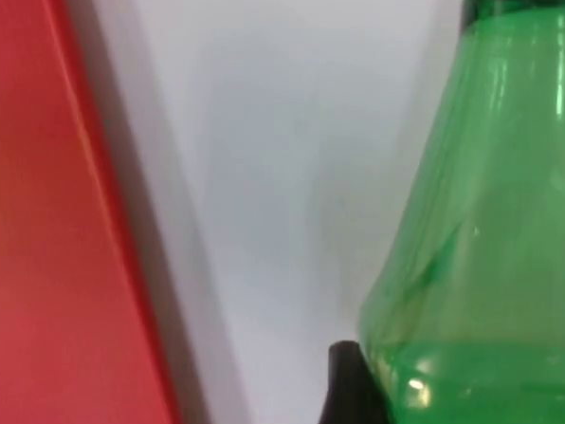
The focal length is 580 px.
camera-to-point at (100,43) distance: 6.0 inches
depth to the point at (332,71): 5.3 inches
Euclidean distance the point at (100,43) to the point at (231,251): 2.5 inches
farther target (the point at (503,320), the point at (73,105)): the point at (73,105)
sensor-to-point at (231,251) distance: 5.8 inches
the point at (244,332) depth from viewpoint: 5.9 inches
